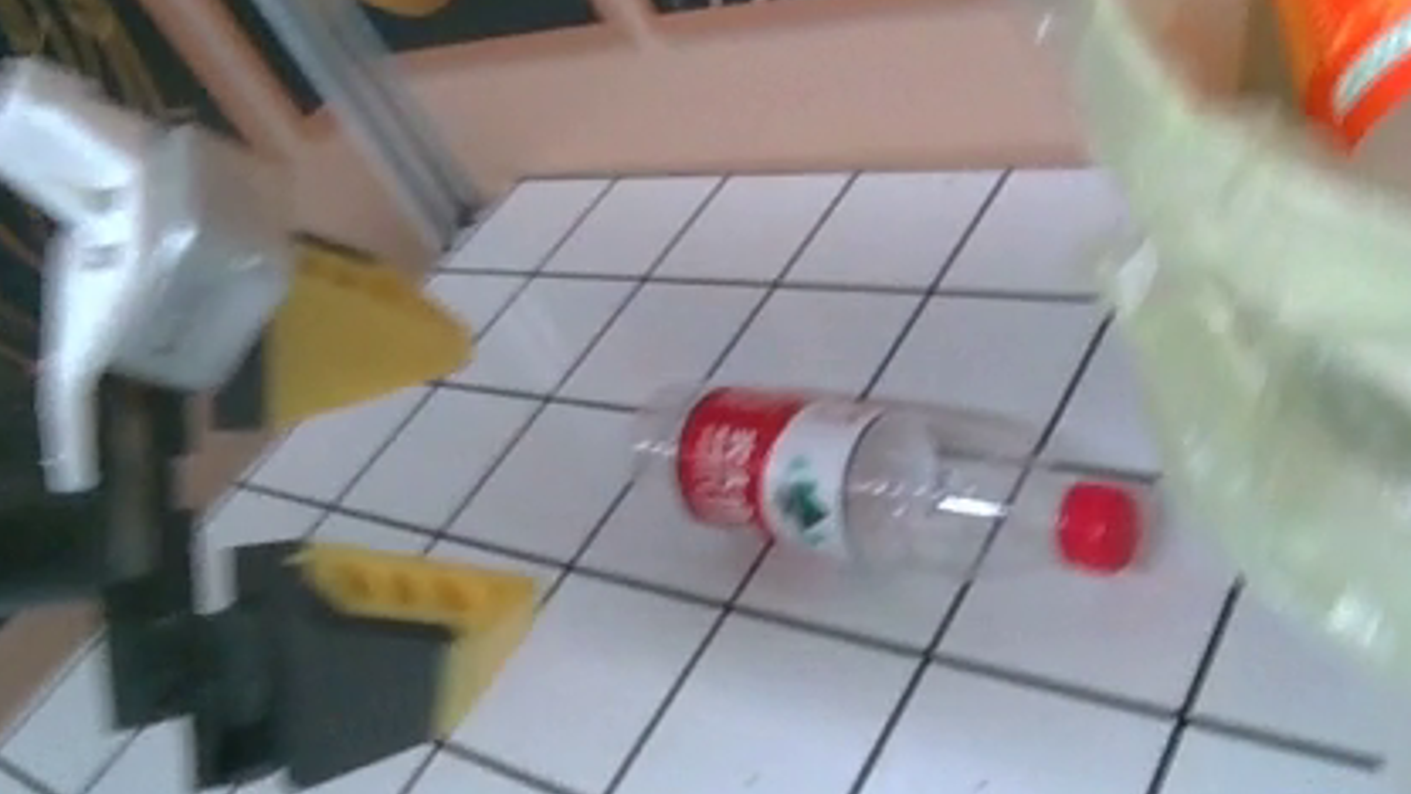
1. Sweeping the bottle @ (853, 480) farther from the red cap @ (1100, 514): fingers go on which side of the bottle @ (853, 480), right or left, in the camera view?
Right.
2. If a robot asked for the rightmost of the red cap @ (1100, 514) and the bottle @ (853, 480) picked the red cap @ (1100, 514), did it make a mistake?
No.
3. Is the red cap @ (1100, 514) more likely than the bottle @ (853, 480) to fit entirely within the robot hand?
Yes.
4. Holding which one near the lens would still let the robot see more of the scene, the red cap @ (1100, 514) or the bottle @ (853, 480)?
The red cap.
